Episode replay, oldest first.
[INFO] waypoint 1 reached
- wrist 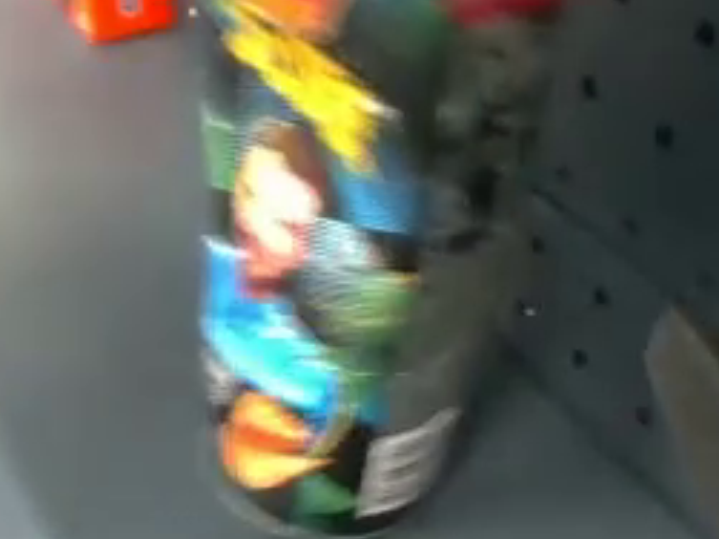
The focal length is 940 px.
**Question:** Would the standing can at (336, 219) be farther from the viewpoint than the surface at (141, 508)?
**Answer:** no

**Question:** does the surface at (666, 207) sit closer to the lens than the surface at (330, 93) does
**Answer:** no

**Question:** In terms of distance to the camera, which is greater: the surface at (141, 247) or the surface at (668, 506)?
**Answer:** Looks like the surface at (141, 247).

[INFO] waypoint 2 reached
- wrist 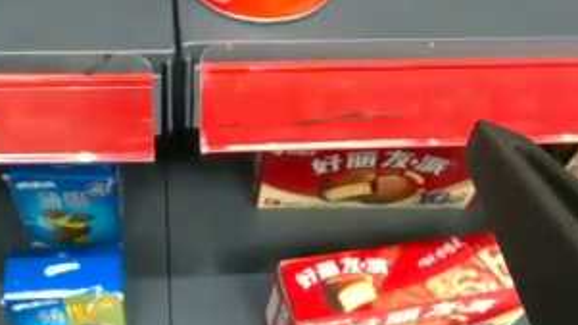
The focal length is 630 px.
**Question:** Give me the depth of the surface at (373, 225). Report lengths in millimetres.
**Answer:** The camera is 680 mm from the surface at (373, 225).

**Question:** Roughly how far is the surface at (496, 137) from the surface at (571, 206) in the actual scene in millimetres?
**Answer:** Approximately 21 mm.

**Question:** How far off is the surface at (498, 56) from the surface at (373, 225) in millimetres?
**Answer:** Best guess: 412 mm.

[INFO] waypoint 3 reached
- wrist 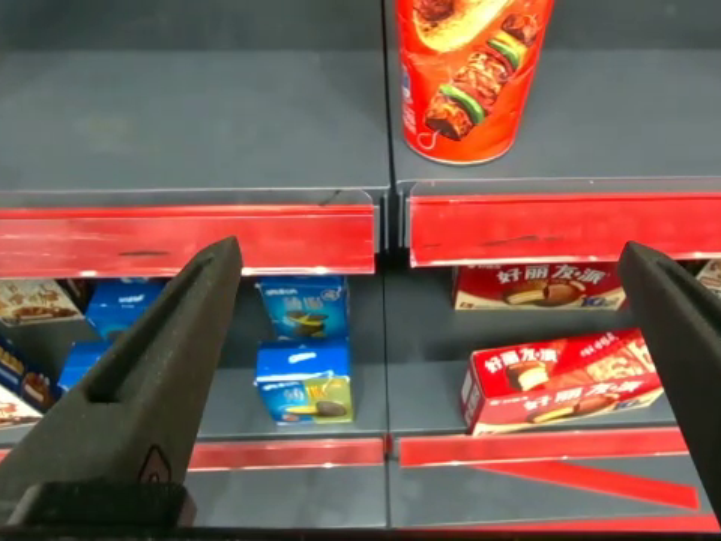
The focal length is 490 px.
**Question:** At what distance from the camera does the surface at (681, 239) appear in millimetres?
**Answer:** Roughly 259 mm from the viewpoint.

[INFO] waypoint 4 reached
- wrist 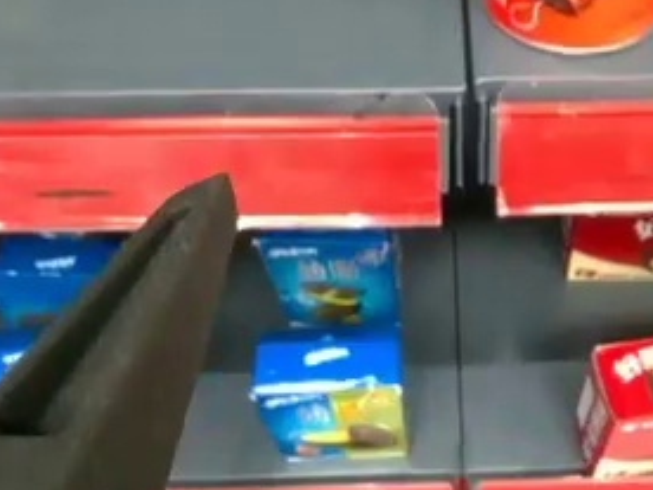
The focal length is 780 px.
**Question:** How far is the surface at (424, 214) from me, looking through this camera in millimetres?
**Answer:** Close to 270 mm.

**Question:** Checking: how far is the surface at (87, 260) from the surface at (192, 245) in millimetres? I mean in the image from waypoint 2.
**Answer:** 173 mm

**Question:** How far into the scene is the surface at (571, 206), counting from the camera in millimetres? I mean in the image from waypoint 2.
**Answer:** I'd say 108 mm.

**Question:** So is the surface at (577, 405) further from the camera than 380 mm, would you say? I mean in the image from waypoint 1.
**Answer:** no

